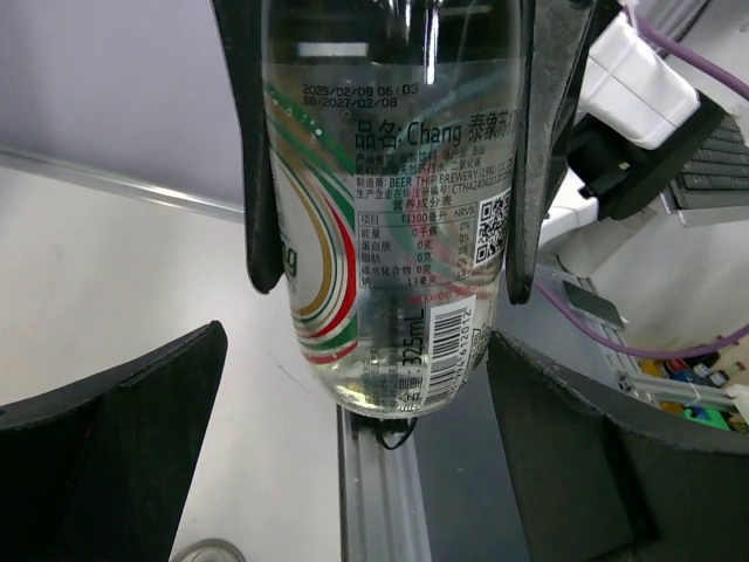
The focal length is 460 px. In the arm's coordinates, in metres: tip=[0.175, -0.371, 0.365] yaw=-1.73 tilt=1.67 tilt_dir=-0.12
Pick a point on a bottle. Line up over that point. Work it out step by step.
Bottle: at (393, 96)
Spot straight below the gripper: (354, 338)
Offset right in the picture ≈ -0.019 m (measured parallel to the ground, though from here the point appears right of the landing spot)
Offset up in the picture ≈ -0.005 m (measured parallel to the ground, though from here the point appears above the landing spot)
Picture right, in the arm's axes = (cos(yaw), sin(yaw)) = (cos(-1.73), sin(-1.73)) = (-0.159, -0.987)
Picture up, in the arm's axes = (-sin(yaw), cos(yaw)) = (0.987, -0.159)
Move = offset right × picture right + offset up × picture up = -0.019 × (-0.159, -0.987) + (-0.005) × (0.987, -0.159) = (-0.002, 0.020) m
Goal = tip + move = (0.175, -0.371) + (-0.002, 0.020) = (0.173, -0.351) m
Distance to move = √((-0.002)² + 0.020²) = 0.02010 m
Lined up to begin with (within 0.02 m)? 0.02010 ≥ 0.02, so no
